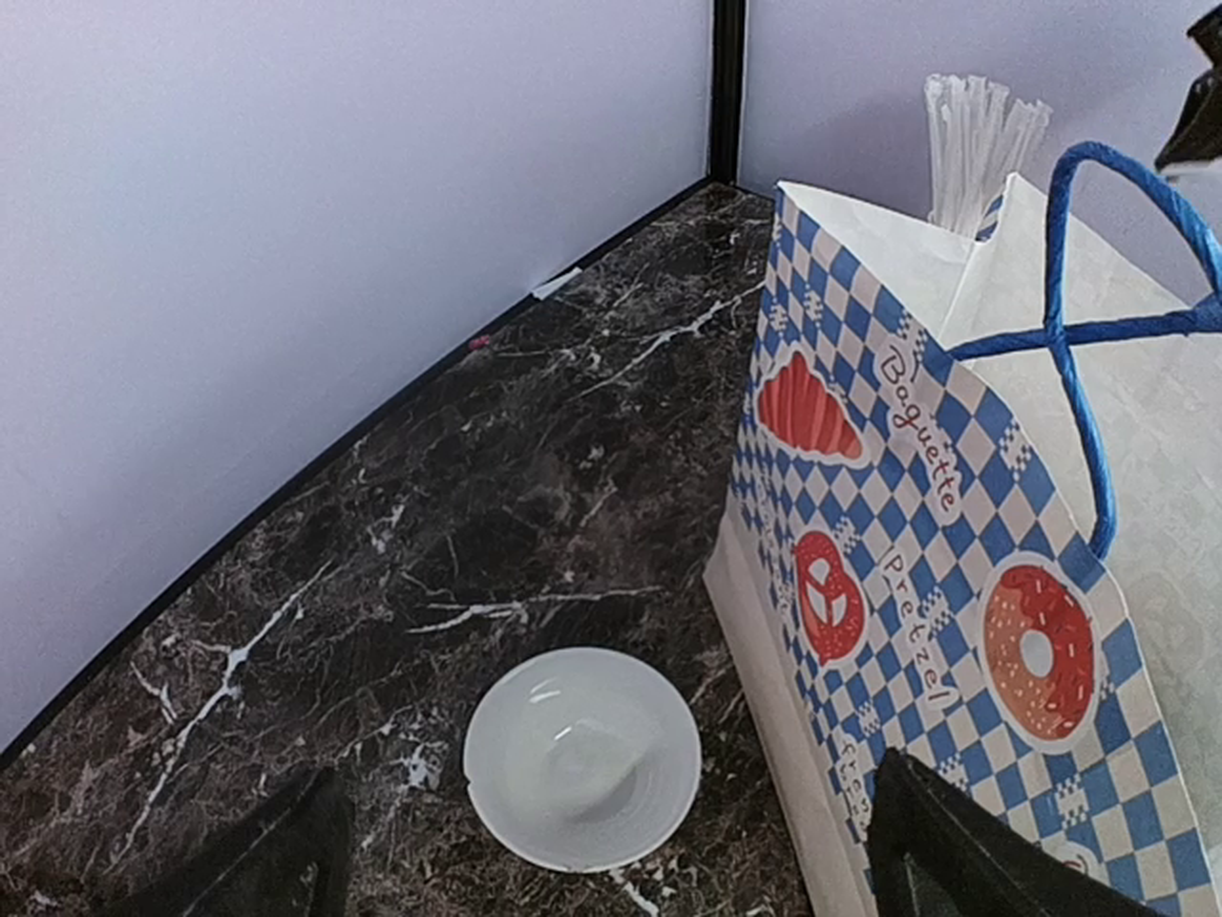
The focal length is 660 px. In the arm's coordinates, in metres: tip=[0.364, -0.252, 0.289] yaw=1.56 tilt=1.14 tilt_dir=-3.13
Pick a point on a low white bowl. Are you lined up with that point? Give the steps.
Low white bowl: pixel (579, 759)
Where the gripper would land if lowered vertically: (632, 901)
Offset right in the picture ≈ -0.028 m
Offset up in the picture ≈ 0.081 m
Picture right, in the arm's axes = (cos(yaw), sin(yaw)) = (cos(1.56), sin(1.56)) = (0.011, 1.000)
Picture up, in the arm's axes = (-sin(yaw), cos(yaw)) = (-1.000, 0.011)
Move = offset right * picture right + offset up * picture up = -0.028 * (0.011, 1.000) + 0.081 * (-1.000, 0.011) = (-0.081, -0.027) m
New position = tip + move = (0.364, -0.252) + (-0.081, -0.027) = (0.283, -0.279) m
Distance to move = sqrt((-0.081)^2 + (-0.027)^2) = 0.085 m
Lined up (within 0.02 m)? 0.085 >= 0.02, so no
